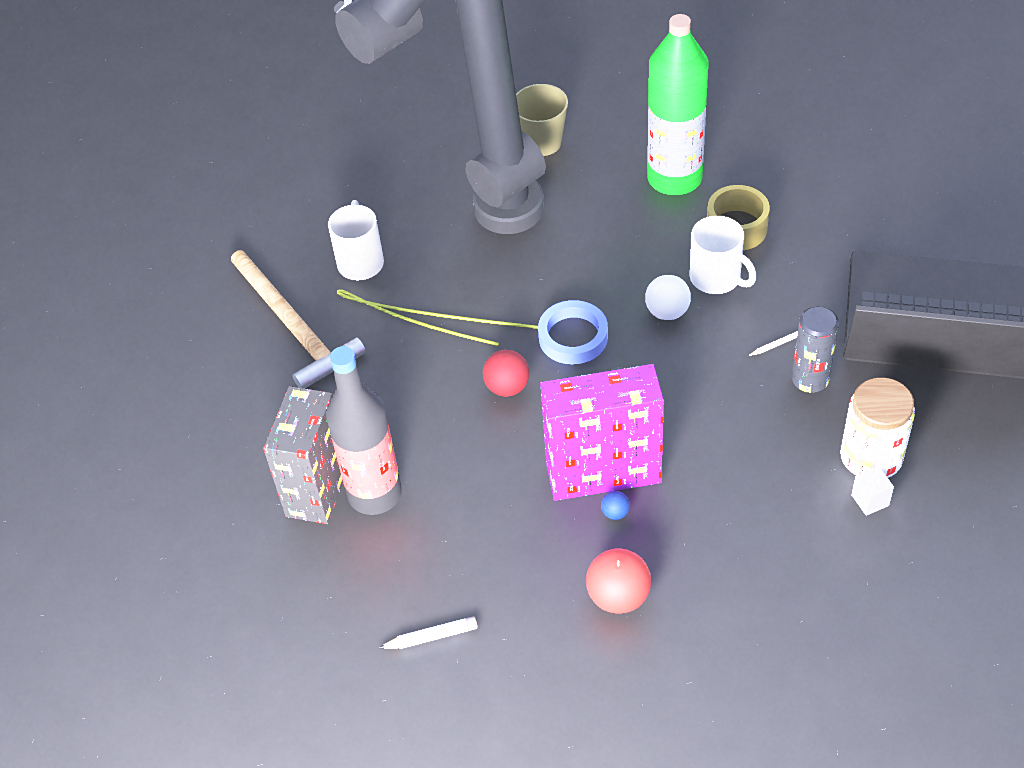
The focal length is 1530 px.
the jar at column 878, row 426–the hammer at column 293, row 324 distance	3ft
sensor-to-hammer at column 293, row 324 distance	7ft
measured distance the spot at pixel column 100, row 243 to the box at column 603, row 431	3ft
